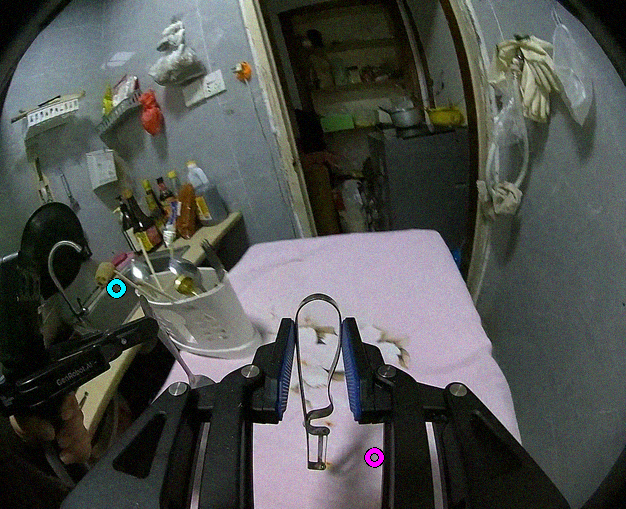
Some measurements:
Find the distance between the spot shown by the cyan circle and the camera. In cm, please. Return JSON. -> {"result_cm": 67.1}
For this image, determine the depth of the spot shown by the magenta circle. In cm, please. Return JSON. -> {"result_cm": 17.8}
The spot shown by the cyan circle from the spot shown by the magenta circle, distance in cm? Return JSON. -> {"result_cm": 94.6}
